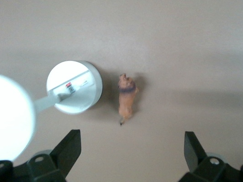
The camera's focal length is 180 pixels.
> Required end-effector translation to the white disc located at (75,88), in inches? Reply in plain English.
The three-part move needed to put the fingertips on the white disc located at (75,88) is 5.4 inches left, 0.6 inches up and 8.5 inches forward.
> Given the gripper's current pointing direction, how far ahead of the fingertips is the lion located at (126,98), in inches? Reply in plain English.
The remaining forward travel before the fingers are even with the lion located at (126,98) is 7.2 inches.
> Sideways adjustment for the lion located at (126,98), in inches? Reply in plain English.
Laterally, the lion located at (126,98) lies away from the gripper tips by 0.9 inches left.
